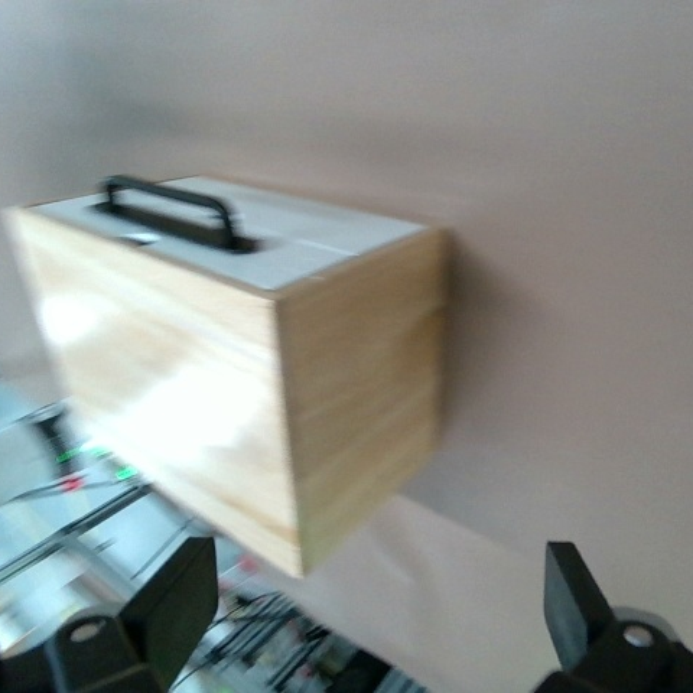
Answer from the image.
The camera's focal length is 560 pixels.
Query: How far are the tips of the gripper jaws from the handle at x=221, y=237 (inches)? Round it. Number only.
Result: 12
